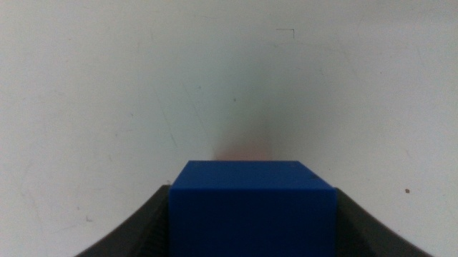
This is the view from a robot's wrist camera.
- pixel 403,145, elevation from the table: 0cm
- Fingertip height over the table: 13cm
